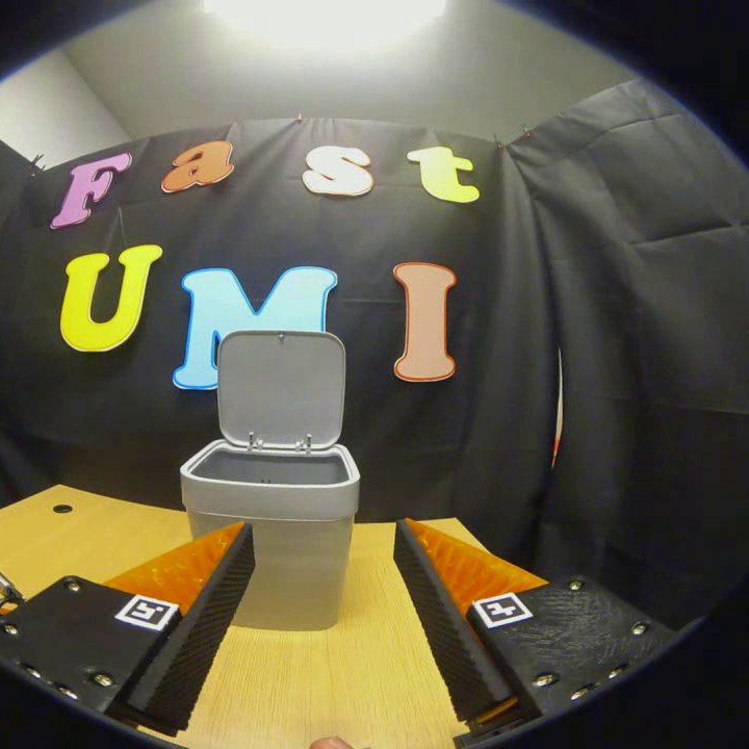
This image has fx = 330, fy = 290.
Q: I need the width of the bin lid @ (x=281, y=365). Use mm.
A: 189 mm
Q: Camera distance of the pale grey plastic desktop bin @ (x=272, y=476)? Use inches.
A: 20 in
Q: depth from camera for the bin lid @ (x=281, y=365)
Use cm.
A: 48 cm
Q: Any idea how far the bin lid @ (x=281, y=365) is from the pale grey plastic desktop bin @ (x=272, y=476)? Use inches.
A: 8 in
